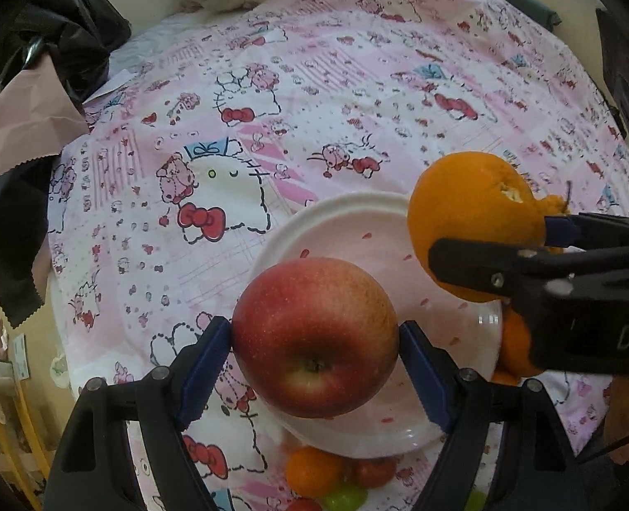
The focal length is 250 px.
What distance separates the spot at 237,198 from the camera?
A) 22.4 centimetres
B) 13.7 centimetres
A
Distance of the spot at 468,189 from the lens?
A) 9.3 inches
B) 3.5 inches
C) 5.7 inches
B
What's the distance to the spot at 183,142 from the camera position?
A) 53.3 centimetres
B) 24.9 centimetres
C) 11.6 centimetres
B
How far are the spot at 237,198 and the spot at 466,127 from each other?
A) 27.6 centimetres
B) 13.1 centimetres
A
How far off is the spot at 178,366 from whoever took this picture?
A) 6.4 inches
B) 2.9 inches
B
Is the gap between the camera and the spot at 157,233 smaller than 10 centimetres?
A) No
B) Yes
A
